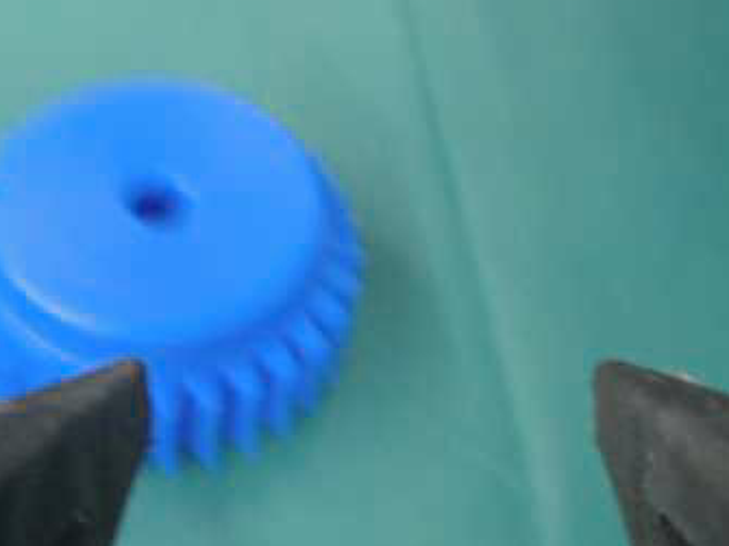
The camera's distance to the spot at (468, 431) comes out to 34 cm.
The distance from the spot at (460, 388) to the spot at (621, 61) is 13 cm.
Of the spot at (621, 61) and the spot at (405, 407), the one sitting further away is the spot at (621, 61).
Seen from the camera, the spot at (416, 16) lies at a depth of 43 cm.
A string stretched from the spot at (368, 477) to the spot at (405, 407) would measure 2 cm.
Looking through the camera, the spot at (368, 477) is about 33 cm away.
